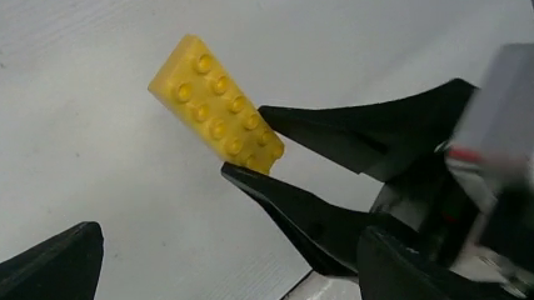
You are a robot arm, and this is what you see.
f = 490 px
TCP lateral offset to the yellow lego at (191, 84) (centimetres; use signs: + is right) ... -1.8
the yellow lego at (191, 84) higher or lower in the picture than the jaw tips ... higher
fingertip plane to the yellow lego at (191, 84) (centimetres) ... 9.1
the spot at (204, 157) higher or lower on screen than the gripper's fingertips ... higher
